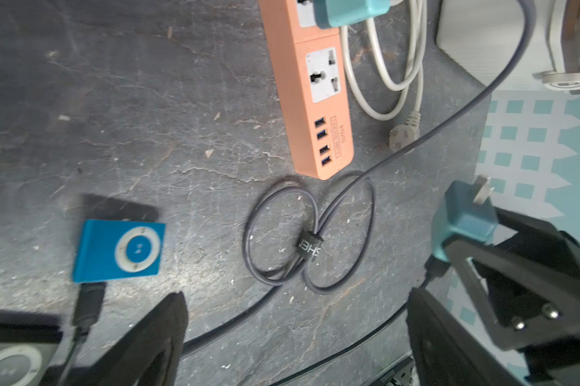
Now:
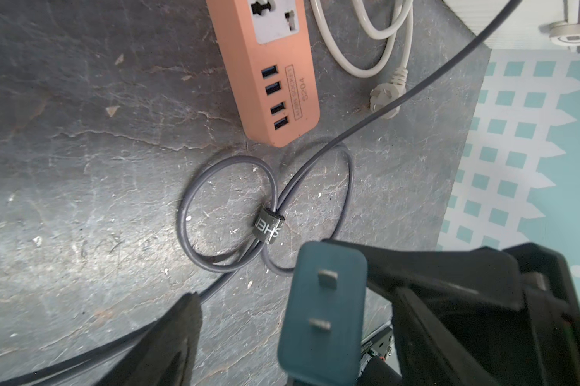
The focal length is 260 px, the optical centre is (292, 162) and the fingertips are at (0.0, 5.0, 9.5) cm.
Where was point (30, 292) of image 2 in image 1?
[145, 291]
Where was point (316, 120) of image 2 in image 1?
[350, 157]
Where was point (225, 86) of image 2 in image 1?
[282, 132]
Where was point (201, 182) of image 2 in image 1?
[262, 208]
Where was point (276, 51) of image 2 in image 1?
[325, 107]
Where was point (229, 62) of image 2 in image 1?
[287, 115]
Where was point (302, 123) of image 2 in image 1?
[341, 160]
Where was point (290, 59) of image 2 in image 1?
[333, 112]
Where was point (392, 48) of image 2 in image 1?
[406, 95]
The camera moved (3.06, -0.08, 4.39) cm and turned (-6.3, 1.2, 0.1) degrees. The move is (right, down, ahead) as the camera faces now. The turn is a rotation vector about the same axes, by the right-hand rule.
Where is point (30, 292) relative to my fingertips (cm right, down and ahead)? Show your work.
In image 1: (145, 291)
Lens distortion: small
With the camera's turn undone = (145, 291) rotated by (6.3, -1.2, -0.1) degrees = (145, 259)
Parallax in x = 145 - 30 = 115 px
Pixels from centre = 145 - 292 = -147 px
Depth = (focal length × move right - pixels from centre × move ahead) / parallax = (260 × 3.06 - (-147) × 4.39) / 115 = (795.6 - (-645.33)) / 115 = 1440.93 / 115 = 12.5 cm
Right of the camera ≈ -12.7 cm
Down from the camera ≈ 5.9 cm
Offset = (right, down, depth) - fingertips = (-12.7, 5.9, 12.5) - (0.0, 5.0, 9.5) = (-12.7, 0.9, 3.0) cm
Between the fingers? no
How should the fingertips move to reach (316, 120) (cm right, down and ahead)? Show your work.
In image 1: (350, 157)
Lens distortion: small
With the camera's turn undone = (350, 157) rotated by (6.3, -1.2, -0.1) degrees = (345, 128)
Parallax in x = 345 - 316 = 29 px
Pixels from centre = 345 - 292 = 53 px
Depth = (focal length × move right - pixels from centre × move ahead) / parallax = (260 × 3.06 - 53 × 4.39) / 29 = (795.6 - 232.67) / 29 = 562.93 / 29 = 19.4 cm
Right of the camera ≈ 1.7 cm
Down from the camera ≈ -3.0 cm
Offset = (right, down, depth) - fingertips = (1.7, -3.0, 19.4) - (0.0, 5.0, 9.5) = (1.7, -8.0, 9.9) cm
Between the fingers? no
